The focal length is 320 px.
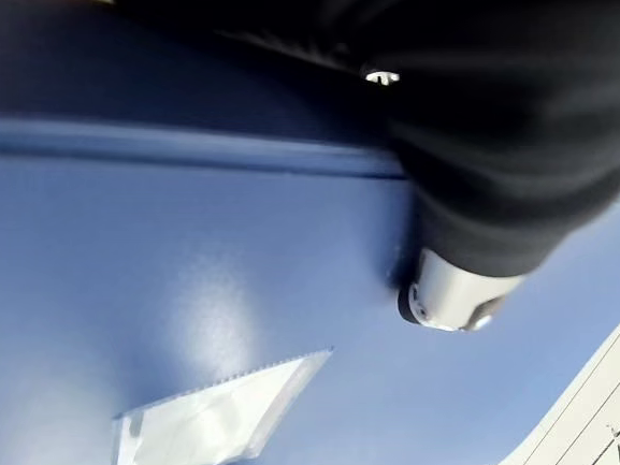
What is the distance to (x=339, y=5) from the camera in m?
0.060

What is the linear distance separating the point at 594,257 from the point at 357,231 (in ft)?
0.336

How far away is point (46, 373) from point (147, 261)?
36 mm

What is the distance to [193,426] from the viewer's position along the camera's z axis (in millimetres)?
99

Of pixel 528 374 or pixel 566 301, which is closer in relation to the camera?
pixel 566 301

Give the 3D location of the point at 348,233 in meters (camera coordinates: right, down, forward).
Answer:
(0.009, 0.000, 0.078)

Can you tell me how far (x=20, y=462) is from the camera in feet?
0.274

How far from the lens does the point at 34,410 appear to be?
0.077 metres

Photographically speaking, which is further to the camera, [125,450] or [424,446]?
[424,446]

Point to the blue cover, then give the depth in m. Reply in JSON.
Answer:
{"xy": [187, 296], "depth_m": 0.073}

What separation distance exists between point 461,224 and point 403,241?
20 mm

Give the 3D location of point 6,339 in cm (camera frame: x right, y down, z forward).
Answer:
(-5.9, 2.1, 6.5)

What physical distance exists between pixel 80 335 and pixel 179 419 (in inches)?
1.65

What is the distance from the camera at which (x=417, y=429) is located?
154 millimetres

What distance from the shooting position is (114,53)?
0.068 m

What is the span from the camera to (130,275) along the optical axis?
6.6 centimetres

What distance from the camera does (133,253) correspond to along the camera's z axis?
2.53 inches

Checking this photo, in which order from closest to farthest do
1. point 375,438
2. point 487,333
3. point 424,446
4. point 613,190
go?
1. point 613,190
2. point 487,333
3. point 375,438
4. point 424,446
